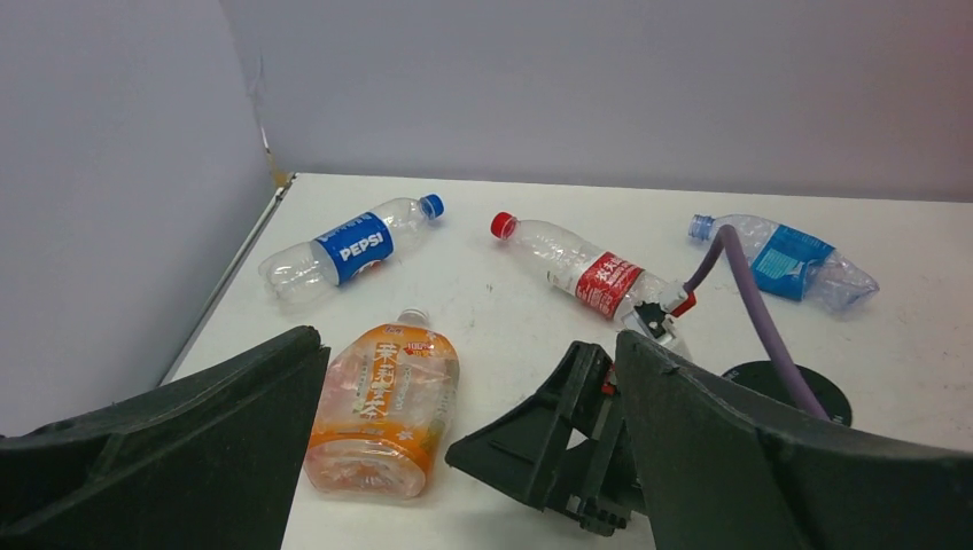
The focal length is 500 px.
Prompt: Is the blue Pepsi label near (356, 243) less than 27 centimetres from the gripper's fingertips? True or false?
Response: False.

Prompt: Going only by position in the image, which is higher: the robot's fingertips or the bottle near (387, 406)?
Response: The robot's fingertips.

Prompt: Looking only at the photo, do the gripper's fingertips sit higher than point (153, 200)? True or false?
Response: False.

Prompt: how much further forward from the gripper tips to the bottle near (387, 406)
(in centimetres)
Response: 9.7

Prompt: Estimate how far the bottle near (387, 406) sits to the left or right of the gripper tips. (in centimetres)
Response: 7.6 to the left

